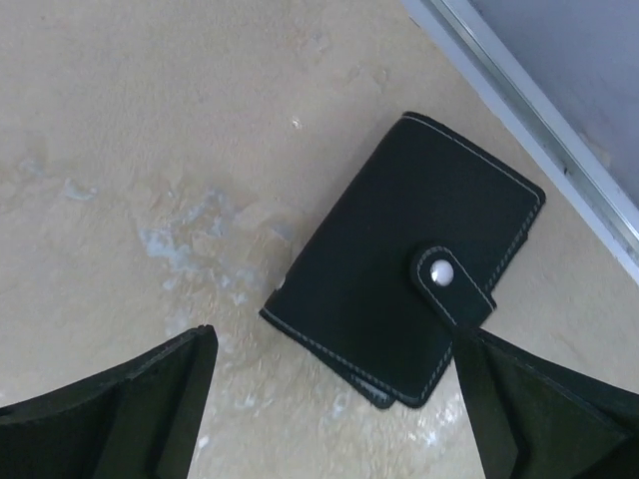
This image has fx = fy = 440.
Point (306,208) lies at a distance from the card holder @ (403,299) of about 0.06 m.
The range from the camera to the card holder @ (403,299) is 0.17 m.
Between point (372,252) and point (174,423), the one closer to the camera is point (174,423).
Relative to the camera, point (190,341) sits at a depth of 0.13 m.
